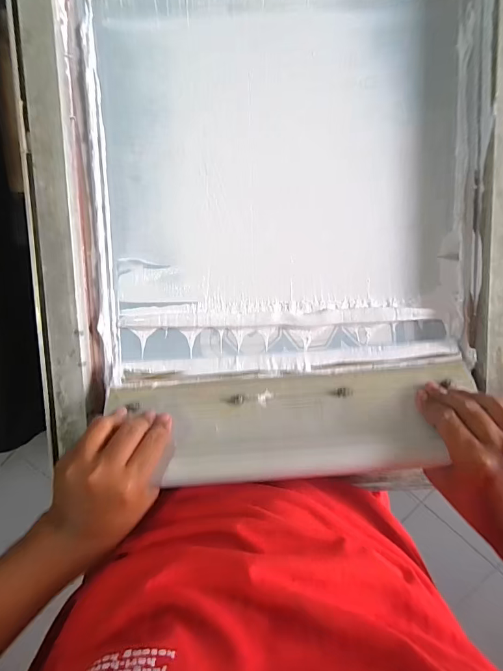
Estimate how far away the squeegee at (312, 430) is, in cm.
36.5
